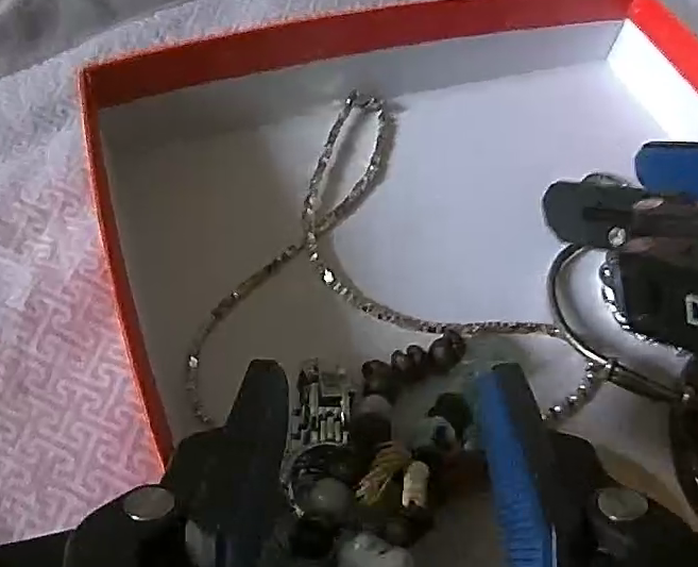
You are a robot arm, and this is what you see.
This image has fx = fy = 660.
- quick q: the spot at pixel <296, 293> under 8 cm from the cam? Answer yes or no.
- No
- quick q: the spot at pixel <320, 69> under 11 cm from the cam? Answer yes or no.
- No
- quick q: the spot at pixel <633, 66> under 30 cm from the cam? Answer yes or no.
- Yes
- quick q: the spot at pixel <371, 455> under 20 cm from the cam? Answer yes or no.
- Yes
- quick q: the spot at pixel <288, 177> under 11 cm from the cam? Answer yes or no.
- No
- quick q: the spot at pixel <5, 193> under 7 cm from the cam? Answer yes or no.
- No
